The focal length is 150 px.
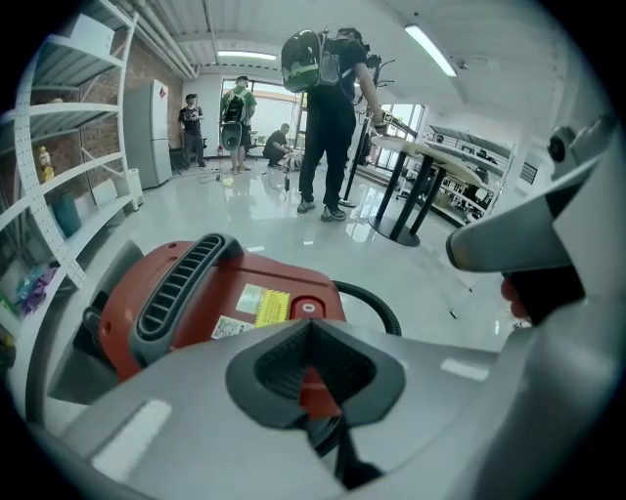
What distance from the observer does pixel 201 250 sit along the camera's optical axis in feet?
0.366

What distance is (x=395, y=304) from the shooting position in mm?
653

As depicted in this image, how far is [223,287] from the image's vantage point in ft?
0.401

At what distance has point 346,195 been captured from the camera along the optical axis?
1.639m

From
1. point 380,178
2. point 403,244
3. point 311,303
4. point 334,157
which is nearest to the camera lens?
point 311,303

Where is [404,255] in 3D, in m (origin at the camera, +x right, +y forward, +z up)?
(0.687, 1.020, -0.030)

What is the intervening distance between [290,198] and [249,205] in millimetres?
446

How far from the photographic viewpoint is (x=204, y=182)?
1.666m

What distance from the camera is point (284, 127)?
95.11 inches

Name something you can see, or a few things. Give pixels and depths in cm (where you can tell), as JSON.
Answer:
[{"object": "person", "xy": [333, 106]}, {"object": "switch", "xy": [307, 309], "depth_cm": 12.9}]

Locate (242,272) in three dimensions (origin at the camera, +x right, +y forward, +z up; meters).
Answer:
(-0.073, 0.141, -0.022)

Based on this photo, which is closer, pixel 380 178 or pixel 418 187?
pixel 418 187

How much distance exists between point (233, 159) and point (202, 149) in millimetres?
1448

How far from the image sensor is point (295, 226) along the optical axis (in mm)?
1075

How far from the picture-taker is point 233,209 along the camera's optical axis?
1.135 metres

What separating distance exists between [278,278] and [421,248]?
56.32 inches

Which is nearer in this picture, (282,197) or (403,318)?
(403,318)

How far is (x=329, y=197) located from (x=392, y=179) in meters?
0.662
